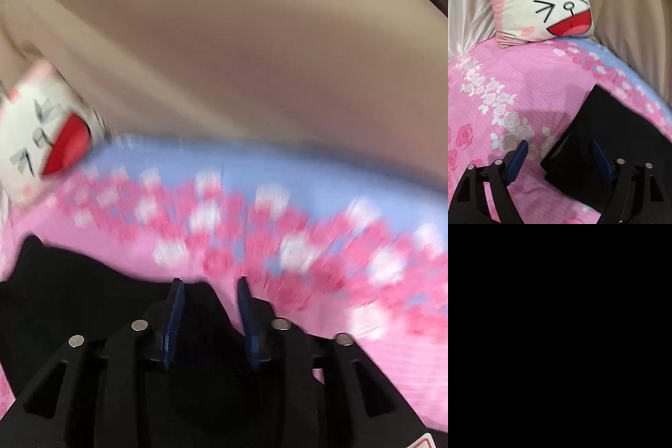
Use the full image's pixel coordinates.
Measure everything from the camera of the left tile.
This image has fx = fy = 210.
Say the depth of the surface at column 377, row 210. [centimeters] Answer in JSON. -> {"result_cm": 15.2}
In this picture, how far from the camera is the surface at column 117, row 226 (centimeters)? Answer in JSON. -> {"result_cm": 23.8}
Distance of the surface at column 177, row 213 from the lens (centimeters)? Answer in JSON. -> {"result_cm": 22.0}
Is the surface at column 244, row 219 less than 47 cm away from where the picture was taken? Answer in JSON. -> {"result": true}
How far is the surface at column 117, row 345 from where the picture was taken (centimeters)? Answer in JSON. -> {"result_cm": 6.1}
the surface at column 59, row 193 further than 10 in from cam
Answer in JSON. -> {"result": true}
